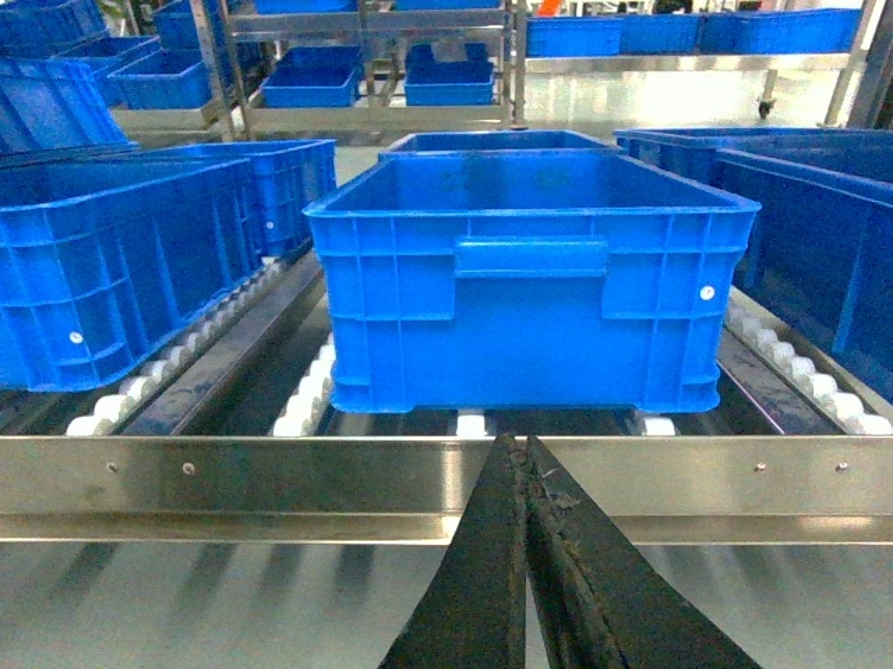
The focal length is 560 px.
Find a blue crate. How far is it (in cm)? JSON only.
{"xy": [530, 279], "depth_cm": 39.9}
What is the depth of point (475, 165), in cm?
78.0
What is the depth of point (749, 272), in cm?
70.8
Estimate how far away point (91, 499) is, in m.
0.421
